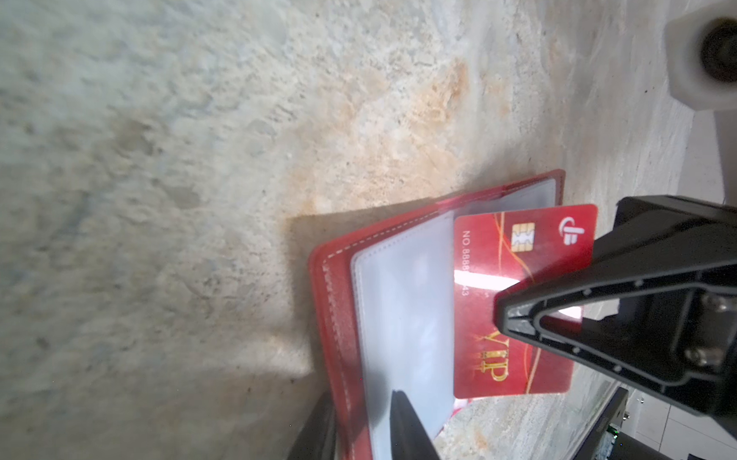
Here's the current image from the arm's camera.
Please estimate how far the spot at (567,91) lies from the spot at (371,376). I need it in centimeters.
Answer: About 17.8 cm
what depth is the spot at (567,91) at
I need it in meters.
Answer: About 0.165 m
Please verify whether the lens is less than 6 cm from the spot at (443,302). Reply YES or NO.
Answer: NO
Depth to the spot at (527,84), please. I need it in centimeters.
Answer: About 13.7 cm
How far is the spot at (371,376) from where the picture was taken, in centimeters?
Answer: About 9.7 cm
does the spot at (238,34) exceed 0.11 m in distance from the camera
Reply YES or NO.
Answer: NO
